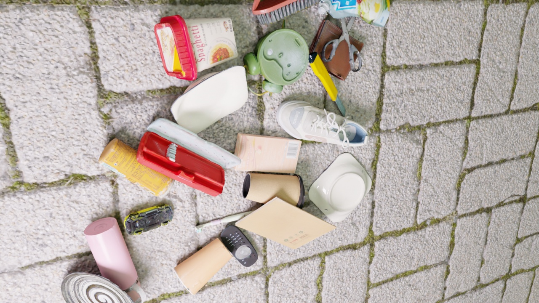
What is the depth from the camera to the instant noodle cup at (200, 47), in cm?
73.5
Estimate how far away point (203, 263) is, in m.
0.864
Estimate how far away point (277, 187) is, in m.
0.865
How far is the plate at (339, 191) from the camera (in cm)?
102.4
